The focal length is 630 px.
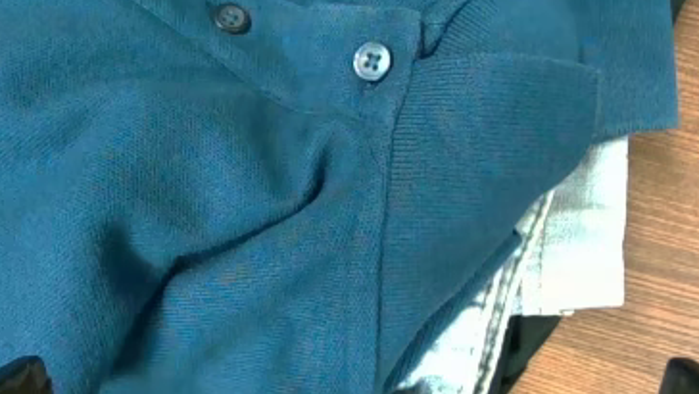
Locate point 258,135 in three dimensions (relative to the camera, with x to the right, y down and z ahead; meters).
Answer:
(-0.026, -0.017, 0.175)

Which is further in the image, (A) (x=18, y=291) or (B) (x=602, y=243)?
(B) (x=602, y=243)

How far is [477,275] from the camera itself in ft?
0.634

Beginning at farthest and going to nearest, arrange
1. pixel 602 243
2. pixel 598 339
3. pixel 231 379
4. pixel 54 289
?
pixel 598 339, pixel 602 243, pixel 231 379, pixel 54 289

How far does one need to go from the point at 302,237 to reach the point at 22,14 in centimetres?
10.4

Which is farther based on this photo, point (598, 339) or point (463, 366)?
point (598, 339)

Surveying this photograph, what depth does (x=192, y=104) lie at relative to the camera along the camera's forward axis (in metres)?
0.172

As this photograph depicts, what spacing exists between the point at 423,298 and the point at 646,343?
0.501 ft

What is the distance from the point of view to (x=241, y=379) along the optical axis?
0.182 m

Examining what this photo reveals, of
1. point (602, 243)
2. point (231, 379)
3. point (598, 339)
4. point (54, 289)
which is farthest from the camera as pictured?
point (598, 339)

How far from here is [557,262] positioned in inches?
8.35

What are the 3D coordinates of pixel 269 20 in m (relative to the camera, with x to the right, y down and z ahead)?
(-0.025, -0.056, 0.197)

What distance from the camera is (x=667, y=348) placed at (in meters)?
0.270

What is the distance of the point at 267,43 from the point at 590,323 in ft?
0.604

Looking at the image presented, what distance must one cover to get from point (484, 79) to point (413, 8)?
0.109 feet

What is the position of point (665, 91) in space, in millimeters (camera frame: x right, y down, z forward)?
(110, -37, 212)

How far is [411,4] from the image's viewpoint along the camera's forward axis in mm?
180

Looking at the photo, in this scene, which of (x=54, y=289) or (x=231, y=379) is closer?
(x=54, y=289)

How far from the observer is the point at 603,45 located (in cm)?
20.4

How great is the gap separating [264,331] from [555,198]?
0.363 feet

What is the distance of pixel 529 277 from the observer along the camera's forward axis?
0.213 metres

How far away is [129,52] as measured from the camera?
6.99 inches

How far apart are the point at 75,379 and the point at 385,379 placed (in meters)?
0.082
